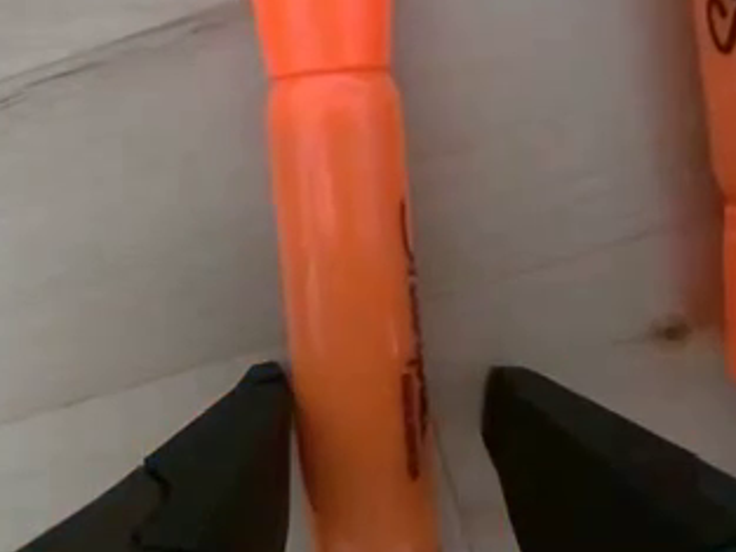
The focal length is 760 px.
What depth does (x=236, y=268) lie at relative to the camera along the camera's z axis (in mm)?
100

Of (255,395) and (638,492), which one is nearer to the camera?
(638,492)

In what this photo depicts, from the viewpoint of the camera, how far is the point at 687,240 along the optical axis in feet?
0.325

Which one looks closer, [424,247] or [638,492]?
[638,492]

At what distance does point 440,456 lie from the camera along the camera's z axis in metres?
0.105

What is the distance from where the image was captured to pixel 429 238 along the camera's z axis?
99 mm

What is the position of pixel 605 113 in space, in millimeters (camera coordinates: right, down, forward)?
(29, -20, 96)

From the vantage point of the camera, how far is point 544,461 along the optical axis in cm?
8.9

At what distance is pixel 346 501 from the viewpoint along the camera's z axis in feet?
0.291

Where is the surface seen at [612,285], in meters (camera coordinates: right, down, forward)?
(0.031, 0.001, 0.100)

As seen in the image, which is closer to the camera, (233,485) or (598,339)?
(233,485)

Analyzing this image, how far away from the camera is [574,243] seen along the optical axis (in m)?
0.099

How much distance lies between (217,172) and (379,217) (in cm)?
2.6

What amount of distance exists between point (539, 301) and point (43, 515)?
0.075m

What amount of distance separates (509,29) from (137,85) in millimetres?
47

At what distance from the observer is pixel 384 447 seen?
0.288ft

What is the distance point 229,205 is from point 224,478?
39 mm

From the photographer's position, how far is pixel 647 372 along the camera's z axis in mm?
102

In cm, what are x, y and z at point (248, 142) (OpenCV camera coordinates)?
(-1.6, -1.7, 9.7)

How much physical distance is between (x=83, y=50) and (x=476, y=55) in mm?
50

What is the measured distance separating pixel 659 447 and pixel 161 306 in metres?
0.062
